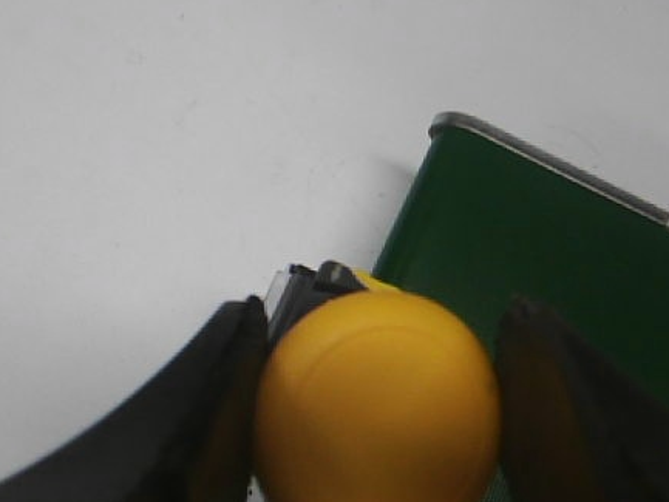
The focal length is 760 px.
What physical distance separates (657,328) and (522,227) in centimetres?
5.2

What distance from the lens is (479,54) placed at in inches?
12.79

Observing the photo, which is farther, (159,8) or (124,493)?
(159,8)

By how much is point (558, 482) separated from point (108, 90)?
0.823 ft

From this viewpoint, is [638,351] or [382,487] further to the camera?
[638,351]

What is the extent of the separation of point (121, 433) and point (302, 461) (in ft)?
0.12

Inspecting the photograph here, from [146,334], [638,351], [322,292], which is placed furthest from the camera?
[146,334]

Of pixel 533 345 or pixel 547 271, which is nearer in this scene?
pixel 533 345

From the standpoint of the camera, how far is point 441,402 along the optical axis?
0.12m

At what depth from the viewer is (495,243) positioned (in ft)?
0.77

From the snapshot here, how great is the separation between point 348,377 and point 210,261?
0.18 metres

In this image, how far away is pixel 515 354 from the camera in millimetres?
117

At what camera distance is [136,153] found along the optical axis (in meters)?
0.29

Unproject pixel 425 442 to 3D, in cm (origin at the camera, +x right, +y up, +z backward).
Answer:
(1.4, -2.8, -11.4)

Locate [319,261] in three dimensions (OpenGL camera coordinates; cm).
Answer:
(-0.6, -0.4, -29.6)

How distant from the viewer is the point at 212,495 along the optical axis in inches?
3.78

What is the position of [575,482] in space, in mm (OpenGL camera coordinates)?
(28, -27, -90)

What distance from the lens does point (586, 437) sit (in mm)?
87

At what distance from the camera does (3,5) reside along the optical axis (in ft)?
0.99

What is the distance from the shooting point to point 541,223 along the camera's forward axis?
0.24 metres

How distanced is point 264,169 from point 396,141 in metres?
0.06

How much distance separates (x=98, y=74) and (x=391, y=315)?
22.3 cm

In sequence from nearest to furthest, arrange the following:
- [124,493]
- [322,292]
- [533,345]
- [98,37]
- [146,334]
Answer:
[124,493] → [533,345] → [322,292] → [146,334] → [98,37]
